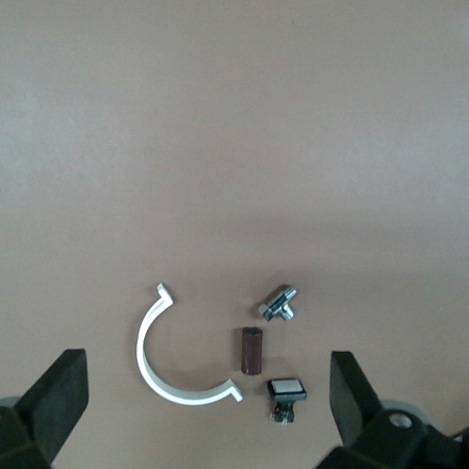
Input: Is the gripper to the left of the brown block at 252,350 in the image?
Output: yes
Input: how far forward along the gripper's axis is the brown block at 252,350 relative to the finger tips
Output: about 15.6in
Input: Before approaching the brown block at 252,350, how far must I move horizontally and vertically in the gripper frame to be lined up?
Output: 1.3in right, 6.2in down
